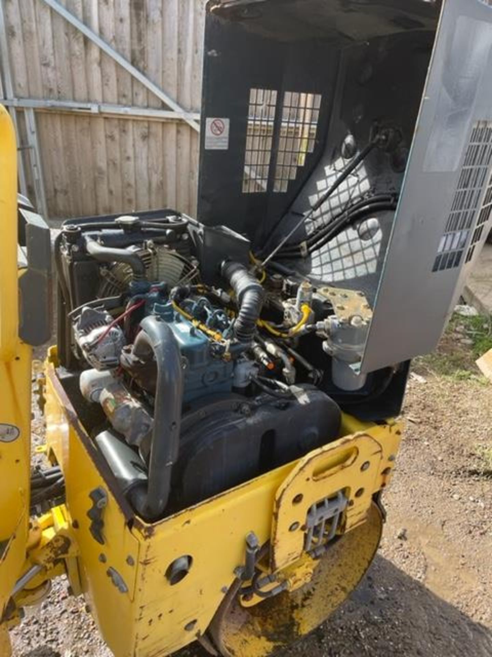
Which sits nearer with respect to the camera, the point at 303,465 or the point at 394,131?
the point at 303,465

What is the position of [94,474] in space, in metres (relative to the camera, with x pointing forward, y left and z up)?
(1.56, 0.46, -0.44)

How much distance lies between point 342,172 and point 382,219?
0.38m

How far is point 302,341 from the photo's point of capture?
218cm

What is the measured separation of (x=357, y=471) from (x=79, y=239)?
137cm

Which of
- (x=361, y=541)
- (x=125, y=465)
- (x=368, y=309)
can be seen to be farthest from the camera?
(x=361, y=541)

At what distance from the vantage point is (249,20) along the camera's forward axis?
219 cm

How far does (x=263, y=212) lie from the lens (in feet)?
9.05

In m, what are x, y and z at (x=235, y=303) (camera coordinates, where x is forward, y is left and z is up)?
(2.11, 0.04, 0.10)

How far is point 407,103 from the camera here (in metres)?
2.19

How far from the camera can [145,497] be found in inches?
57.2

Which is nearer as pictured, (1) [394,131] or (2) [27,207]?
(2) [27,207]

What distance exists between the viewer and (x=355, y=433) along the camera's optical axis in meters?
1.84

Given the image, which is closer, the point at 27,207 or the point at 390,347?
the point at 27,207

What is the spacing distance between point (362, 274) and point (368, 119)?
2.47 feet

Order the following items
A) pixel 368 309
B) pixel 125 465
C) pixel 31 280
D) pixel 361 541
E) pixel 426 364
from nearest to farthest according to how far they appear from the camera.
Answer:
pixel 31 280
pixel 125 465
pixel 368 309
pixel 361 541
pixel 426 364

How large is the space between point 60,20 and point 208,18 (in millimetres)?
3599

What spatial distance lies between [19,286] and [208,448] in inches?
28.3

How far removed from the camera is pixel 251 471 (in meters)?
1.72

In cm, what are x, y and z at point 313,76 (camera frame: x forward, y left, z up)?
(251, -33, 124)

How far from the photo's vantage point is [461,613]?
244 cm

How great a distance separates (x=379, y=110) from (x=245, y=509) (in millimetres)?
1815

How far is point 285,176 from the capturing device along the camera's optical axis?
2703 mm
